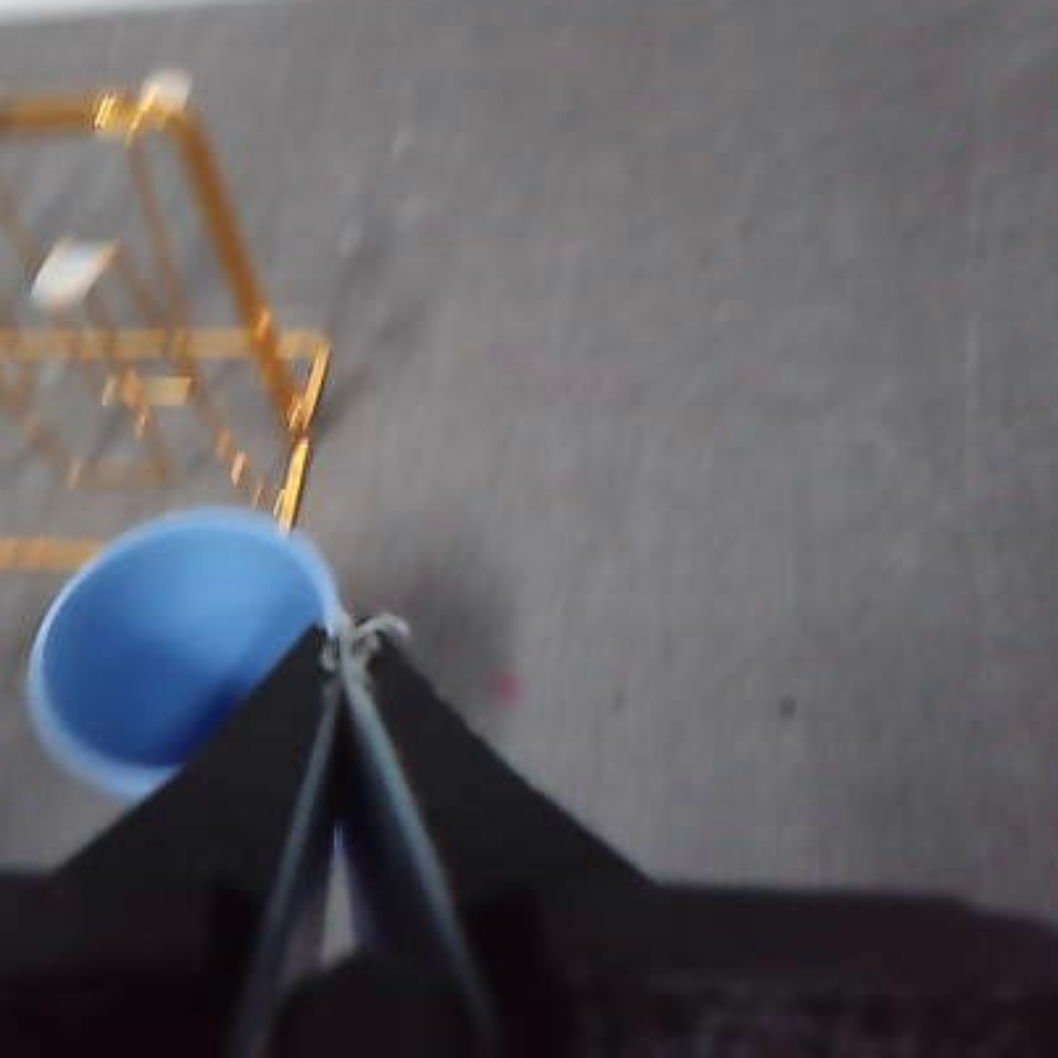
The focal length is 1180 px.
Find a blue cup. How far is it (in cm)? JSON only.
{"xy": [161, 635], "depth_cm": 36.3}
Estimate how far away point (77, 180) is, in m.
0.661
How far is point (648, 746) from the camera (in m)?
0.381
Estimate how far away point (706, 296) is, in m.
0.511
